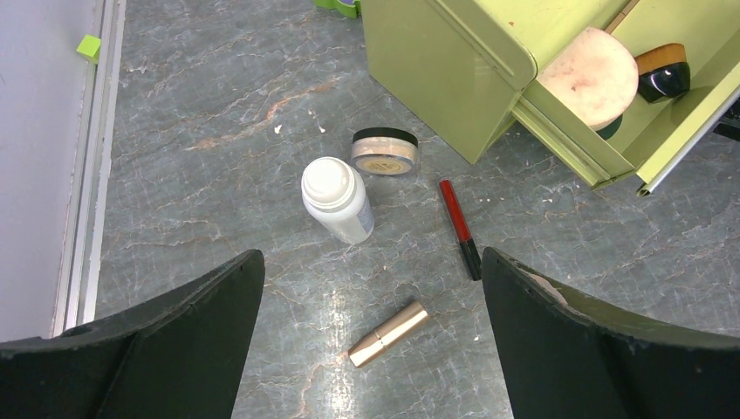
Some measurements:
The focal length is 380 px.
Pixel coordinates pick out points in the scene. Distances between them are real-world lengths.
**Question:** From point <85, 114>, how far is point <510, 147>?
**Answer:** 50.2 cm.

**Question:** What depth would a depth sensor at the camera report for point <85, 114>?
**Answer:** 45.8 cm.

**Question:** farther from camera: point <584, 71> or point <252, 105>?
**Answer:** Point <252, 105>.

**Question:** What depth does the camera see point <568, 42> at?
**Answer:** 21.7 cm.

